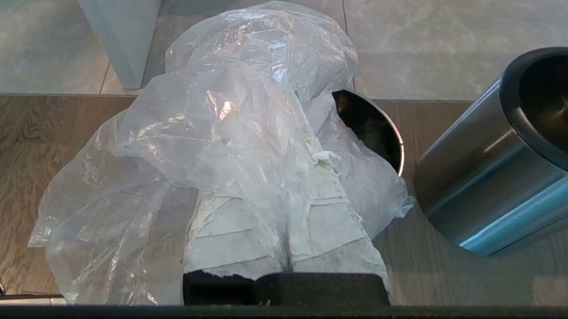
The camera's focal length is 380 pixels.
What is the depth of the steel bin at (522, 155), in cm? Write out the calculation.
Actual size ~ 20.4 cm
Opposite edges: (488, 89), (557, 221)
Apparent size = sqrt((557 - 488)**2 + (221 - 89)**2) = 149 px
Depth = focal length * actual size / apparent size = 380 * 20.4 / 149 = 52.0 cm
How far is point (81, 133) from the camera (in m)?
0.866
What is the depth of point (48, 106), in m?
0.915
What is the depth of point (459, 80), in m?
0.874
